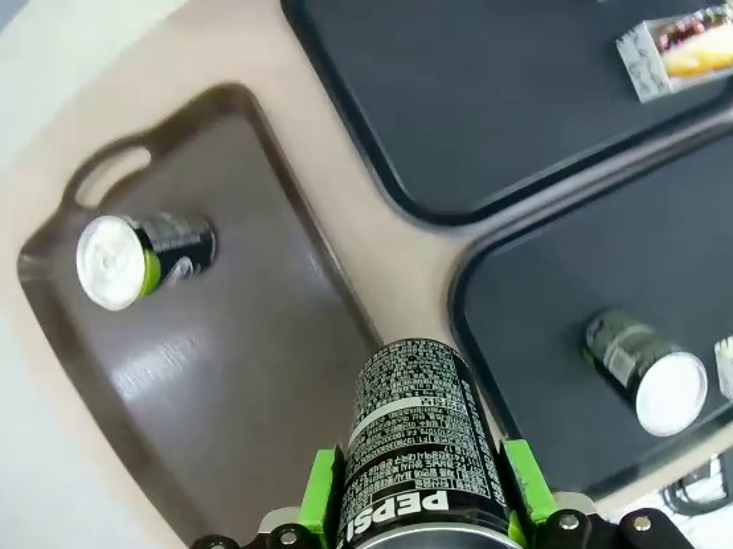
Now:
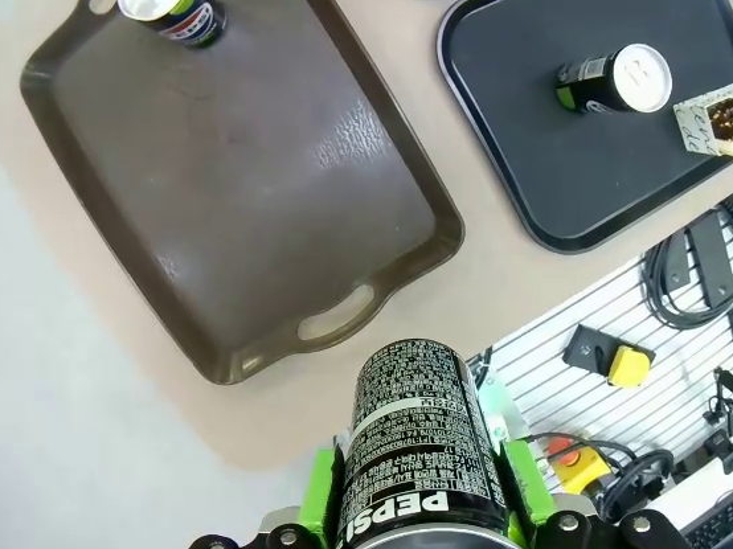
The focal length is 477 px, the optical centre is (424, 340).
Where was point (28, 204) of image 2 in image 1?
[36, 382]
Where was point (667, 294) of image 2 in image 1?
[683, 488]
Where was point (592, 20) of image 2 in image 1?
[636, 256]
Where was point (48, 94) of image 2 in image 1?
[46, 285]
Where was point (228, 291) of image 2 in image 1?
[229, 504]
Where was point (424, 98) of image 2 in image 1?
hidden
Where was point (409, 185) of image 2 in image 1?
hidden
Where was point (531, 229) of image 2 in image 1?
hidden
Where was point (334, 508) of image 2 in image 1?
on the gripper
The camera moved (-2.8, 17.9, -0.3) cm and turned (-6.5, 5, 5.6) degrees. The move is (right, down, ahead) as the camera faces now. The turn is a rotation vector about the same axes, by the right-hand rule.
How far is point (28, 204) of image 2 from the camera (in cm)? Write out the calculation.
In image 1: (36, 382)
Lens distortion: too large to triangulate
Depth by eye ≈ 34.7 cm
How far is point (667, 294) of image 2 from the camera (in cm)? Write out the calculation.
In image 1: (683, 488)
Lens distortion: too large to triangulate
Depth by eye ≈ 65.2 cm
